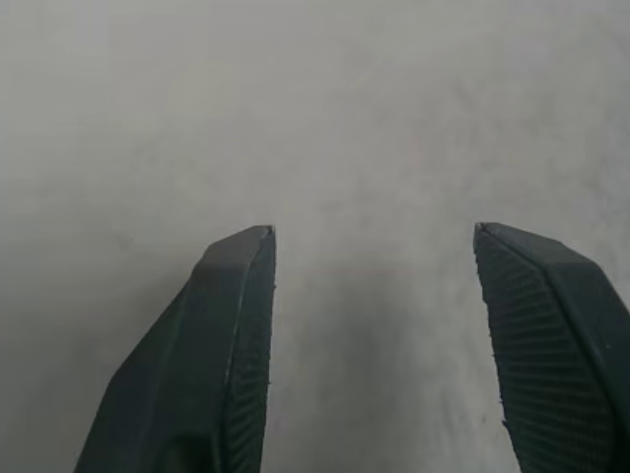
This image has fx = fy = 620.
### Of the two, point (618, 364) and point (441, 462), which one is farther back?
point (441, 462)

### I need to know which of point (596, 234) and point (53, 371) is farther from the camera.
point (596, 234)

### Which has the lower depth value, point (246, 462) or point (115, 170)?
point (246, 462)

### What's the depth to point (381, 470)? Measure in centimeters. No need to be exact.
9

### Can you estimate how far point (441, 462) is from point (596, 234)? Measure in centimeters. No need to be exact.
6

